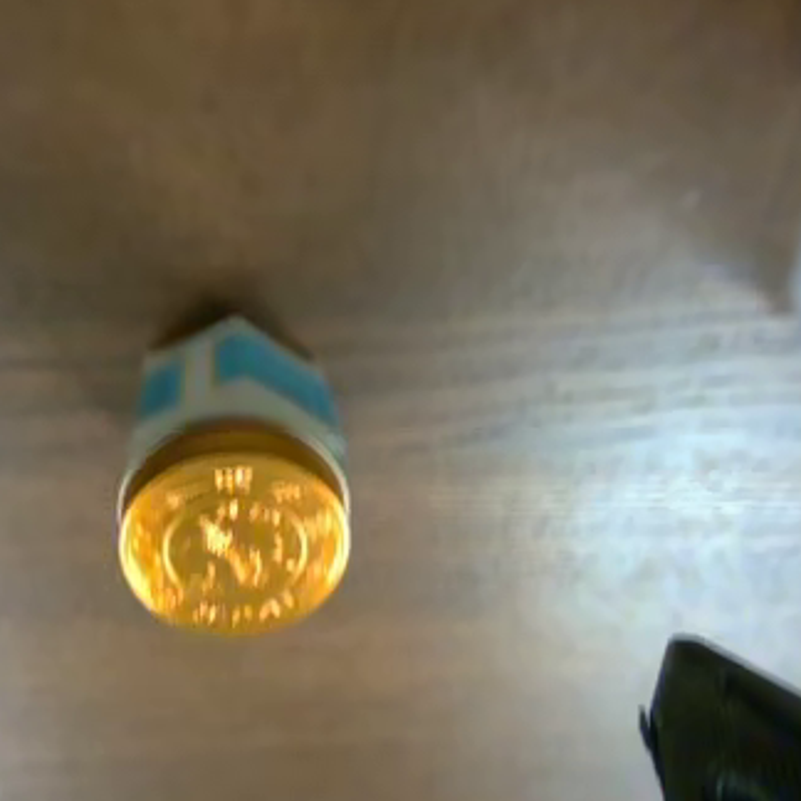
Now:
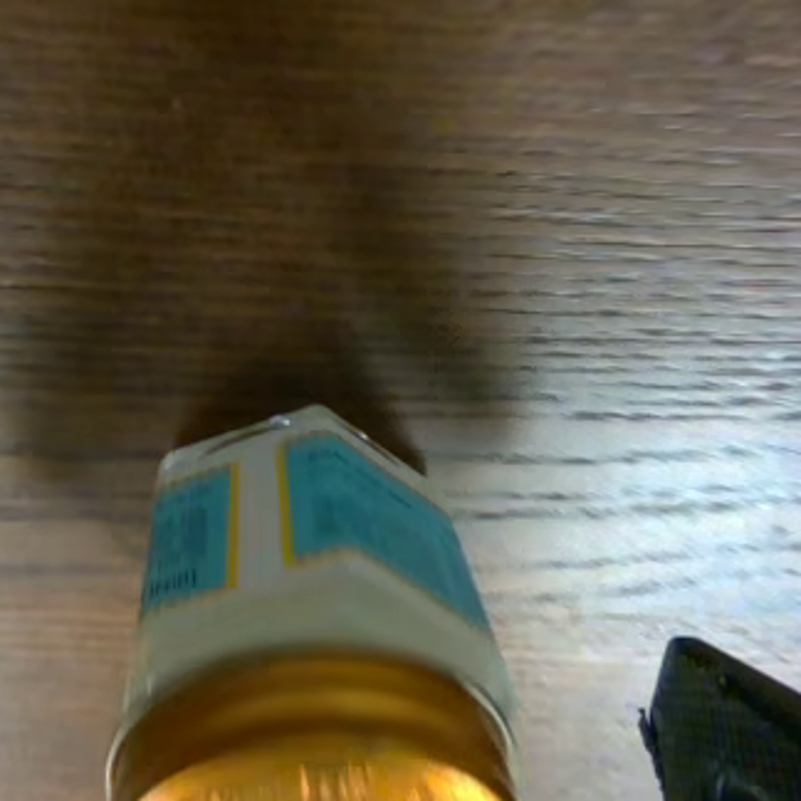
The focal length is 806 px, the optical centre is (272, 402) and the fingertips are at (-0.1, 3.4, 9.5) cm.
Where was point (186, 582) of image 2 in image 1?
[158, 409]
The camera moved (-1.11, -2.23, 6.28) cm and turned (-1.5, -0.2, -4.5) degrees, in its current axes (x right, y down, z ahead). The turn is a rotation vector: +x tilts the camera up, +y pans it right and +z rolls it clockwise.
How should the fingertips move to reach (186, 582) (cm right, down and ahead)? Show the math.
In image 1: (158, 409)
Lens distortion: small
Corrected for the turn = (158, 409) rotated by (1.5, 0.2, 4.5) degrees = (161, 379)
Shift in y = 379 - 582 = -203 px
Pixels from centre = 379 - 402 = -23 px
Depth = (focal length * move down - pixels from centre * move ahead) / shift = (806 * (-2.23) - (-23) * 6.28) / (-203) = (-1797.38 - (-144.44)) / (-203) = -1652.94 / (-203) = 8.1 cm
Right of the camera = (x - centre x) * depth / focal length = (186 - 272) * 8.1 / 806 = -0.9 cm
Down from the camera = (y - centre y) * depth / focal length = (582 - 402) * 8.1 / 806 = 1.8 cm
Offset = (right, down, depth) - fingertips = (-0.9, 1.8, 8.1) - (-0.1, 3.4, 9.5) = (-0.8, -1.6, -1.4) cm
If I closed now, would that point be between the fingertips? no
